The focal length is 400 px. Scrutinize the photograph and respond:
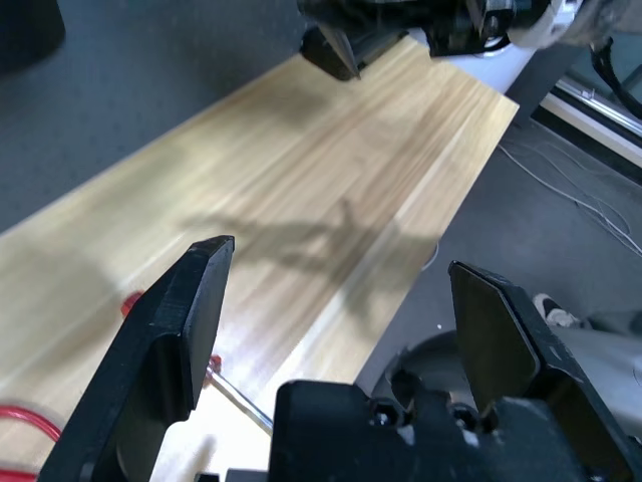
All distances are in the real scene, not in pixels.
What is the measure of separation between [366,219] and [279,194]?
0.09m

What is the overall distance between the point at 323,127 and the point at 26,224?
1.039ft

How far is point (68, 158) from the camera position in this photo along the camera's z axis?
308 millimetres

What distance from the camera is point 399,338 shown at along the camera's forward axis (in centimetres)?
101.9

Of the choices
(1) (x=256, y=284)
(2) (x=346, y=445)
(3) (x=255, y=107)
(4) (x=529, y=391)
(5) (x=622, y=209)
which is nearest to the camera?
(2) (x=346, y=445)

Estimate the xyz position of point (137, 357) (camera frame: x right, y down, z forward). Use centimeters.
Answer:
(-3.3, 2.1, 7.3)

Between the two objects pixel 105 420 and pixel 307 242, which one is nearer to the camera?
pixel 105 420

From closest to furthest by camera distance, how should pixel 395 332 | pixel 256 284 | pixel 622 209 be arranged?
1. pixel 256 284
2. pixel 395 332
3. pixel 622 209

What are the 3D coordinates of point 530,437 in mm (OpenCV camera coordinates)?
(34, 30, 61)

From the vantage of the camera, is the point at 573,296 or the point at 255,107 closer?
the point at 255,107

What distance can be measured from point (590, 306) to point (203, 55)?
130.5cm

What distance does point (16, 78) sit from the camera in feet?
0.80

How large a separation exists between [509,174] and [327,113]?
122.4 cm

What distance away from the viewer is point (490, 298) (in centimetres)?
10.1

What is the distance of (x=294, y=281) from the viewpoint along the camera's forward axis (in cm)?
34.9

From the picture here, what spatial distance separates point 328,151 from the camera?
45.3cm

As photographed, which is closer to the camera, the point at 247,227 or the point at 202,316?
the point at 202,316

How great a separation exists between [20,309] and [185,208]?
0.15m

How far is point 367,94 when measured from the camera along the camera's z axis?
20.84 inches

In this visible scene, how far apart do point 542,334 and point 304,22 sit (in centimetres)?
53.5

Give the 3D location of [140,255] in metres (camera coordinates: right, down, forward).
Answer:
(-0.151, 0.007, 0.342)

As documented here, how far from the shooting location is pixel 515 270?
3.985 ft

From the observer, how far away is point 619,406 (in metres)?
0.34
